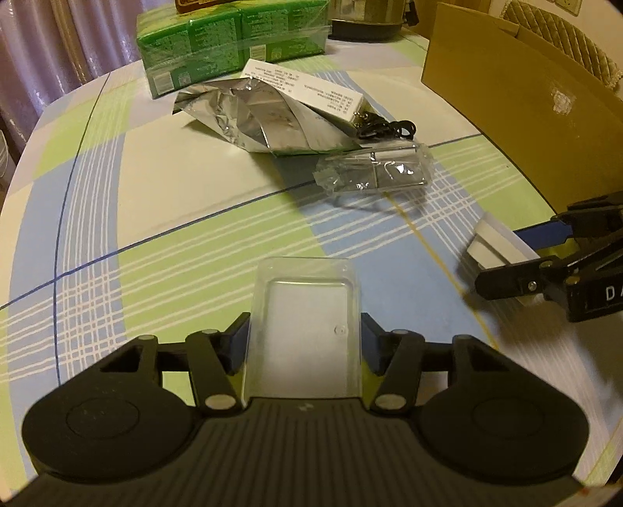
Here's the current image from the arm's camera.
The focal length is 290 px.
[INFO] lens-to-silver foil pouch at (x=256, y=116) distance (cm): 16.6
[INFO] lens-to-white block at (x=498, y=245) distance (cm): 14.3
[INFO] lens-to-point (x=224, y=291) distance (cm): 17.9
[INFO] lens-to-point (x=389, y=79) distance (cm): 33.5
